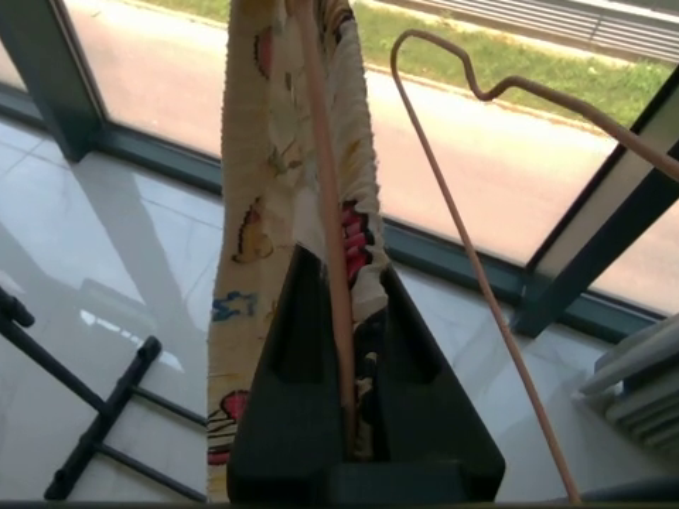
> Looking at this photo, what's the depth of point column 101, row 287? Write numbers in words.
one thousand one hundred eighty millimetres
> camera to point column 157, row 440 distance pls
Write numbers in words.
one thousand thirty millimetres
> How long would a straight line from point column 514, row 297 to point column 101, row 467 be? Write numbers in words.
one thousand sixty-six millimetres
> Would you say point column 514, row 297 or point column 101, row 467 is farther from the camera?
point column 514, row 297
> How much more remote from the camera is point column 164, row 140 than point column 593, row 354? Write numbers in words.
two hundred three millimetres
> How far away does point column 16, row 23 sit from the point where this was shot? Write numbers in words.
nine hundred ninety-two millimetres
